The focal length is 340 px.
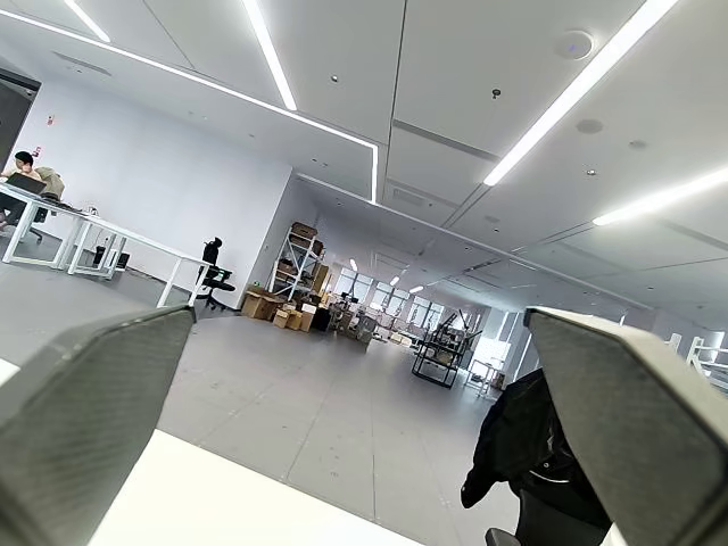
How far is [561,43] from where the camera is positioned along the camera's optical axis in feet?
5.816

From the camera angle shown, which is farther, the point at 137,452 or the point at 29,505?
the point at 137,452

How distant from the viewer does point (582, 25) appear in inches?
64.86

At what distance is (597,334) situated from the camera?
6.6 centimetres

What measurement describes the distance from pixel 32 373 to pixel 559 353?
0.318 ft

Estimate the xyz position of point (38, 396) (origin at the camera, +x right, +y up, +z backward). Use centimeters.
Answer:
(-4.4, -1.4, -4.6)

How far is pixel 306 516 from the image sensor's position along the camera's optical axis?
39.1cm

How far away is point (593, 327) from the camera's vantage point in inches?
2.69

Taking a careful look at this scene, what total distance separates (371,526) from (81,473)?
44.6 centimetres

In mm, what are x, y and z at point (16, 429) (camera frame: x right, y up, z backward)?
(-44, -17, -43)

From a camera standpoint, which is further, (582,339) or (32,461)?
(582,339)

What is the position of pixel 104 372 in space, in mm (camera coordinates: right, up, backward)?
(-43, -13, -58)

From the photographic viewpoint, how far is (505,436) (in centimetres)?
97.7

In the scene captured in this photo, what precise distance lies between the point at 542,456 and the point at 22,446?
1.107m

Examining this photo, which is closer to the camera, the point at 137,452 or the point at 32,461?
the point at 32,461

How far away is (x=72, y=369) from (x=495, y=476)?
113.3cm

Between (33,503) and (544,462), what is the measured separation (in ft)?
3.657

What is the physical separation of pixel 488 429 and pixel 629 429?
3.560 feet

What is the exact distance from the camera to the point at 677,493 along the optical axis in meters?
0.050

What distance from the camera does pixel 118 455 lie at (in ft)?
0.209

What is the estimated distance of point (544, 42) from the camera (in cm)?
180.5
